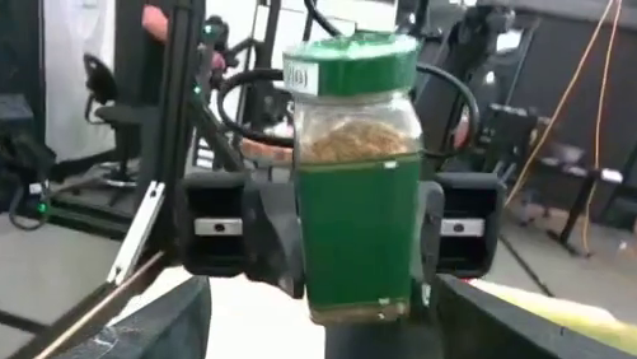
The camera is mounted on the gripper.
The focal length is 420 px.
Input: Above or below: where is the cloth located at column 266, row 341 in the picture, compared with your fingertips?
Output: Below.
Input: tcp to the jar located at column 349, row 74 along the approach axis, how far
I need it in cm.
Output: 4.3 centimetres.
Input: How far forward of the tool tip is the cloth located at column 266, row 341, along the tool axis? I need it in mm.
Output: 285 millimetres.
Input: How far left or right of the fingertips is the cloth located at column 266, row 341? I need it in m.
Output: 0.040 metres left.
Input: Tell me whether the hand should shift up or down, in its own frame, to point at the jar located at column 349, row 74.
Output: Up.
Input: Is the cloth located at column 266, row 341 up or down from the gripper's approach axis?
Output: Down.
